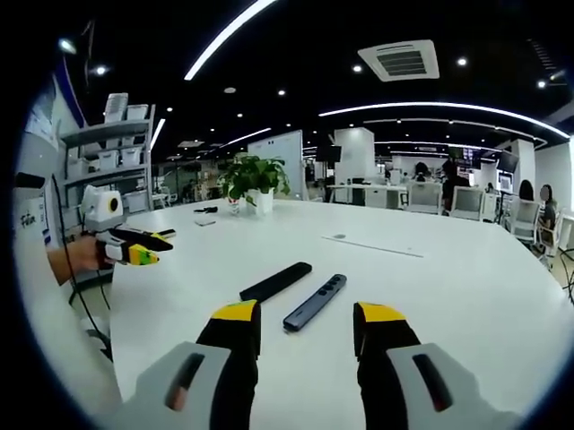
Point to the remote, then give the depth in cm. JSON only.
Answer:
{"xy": [275, 280], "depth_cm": 30.6}

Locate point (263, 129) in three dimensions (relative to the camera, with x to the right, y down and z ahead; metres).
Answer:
(-1.243, -2.797, 5.296)

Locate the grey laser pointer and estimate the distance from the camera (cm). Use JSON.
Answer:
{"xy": [315, 302], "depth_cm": 24.7}

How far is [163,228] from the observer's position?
68.2cm

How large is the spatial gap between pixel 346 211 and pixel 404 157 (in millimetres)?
5770

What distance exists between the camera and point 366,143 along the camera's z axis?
526.5cm

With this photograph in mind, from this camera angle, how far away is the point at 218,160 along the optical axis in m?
5.544

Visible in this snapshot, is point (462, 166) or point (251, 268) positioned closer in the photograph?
point (251, 268)

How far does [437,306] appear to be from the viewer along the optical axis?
211mm

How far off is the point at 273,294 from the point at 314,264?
0.135 metres

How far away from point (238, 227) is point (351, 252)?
44.2 centimetres

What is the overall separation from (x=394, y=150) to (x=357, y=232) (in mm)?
6159

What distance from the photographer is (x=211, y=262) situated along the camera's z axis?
15.48 inches

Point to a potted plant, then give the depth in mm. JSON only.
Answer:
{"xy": [256, 184], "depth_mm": 818}

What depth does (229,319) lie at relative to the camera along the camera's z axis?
0.077m

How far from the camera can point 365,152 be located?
5241 mm

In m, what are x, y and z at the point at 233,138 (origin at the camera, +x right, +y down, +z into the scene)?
(-2.225, -2.597, 5.351)

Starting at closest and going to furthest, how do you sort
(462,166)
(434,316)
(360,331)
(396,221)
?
(360,331)
(434,316)
(396,221)
(462,166)

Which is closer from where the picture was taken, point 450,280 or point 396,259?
point 450,280

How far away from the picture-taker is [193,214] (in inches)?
39.37
